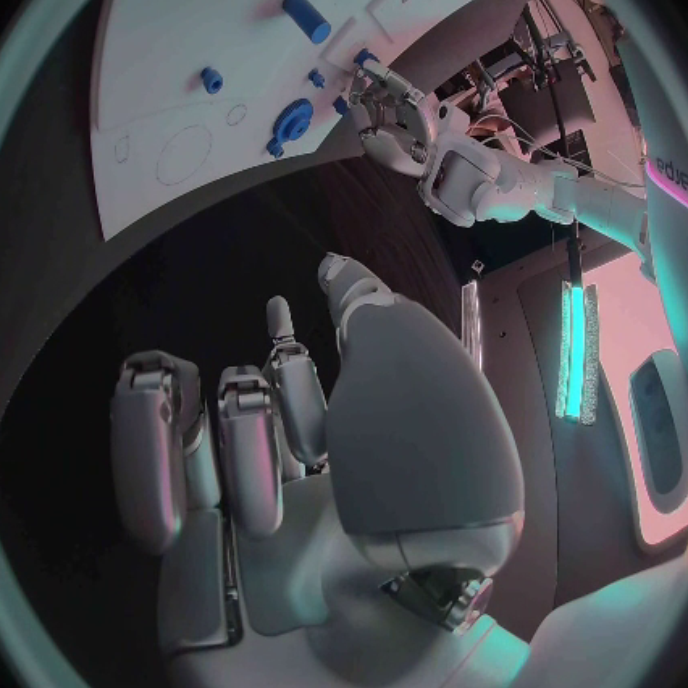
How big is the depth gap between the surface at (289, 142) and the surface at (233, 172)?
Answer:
Something like 0.050 m.
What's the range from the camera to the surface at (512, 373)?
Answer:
Around 1.561 m.
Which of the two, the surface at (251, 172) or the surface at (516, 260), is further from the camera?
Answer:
That's the surface at (516, 260).
